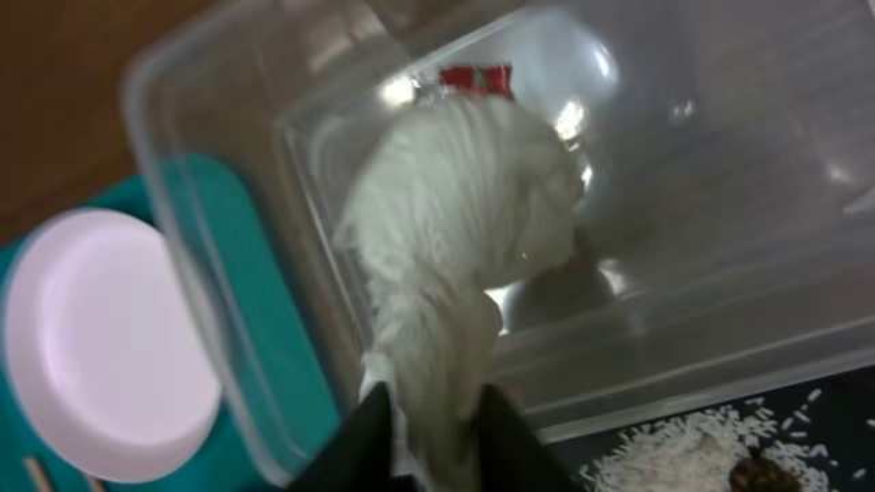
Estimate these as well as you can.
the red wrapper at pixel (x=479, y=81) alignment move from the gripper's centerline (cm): right by 2.4, up by 5.2
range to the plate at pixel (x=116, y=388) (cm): 32.1
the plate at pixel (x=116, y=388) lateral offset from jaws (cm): left by 23.3
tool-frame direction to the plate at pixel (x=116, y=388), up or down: down
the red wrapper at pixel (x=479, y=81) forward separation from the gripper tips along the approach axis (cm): 18.4
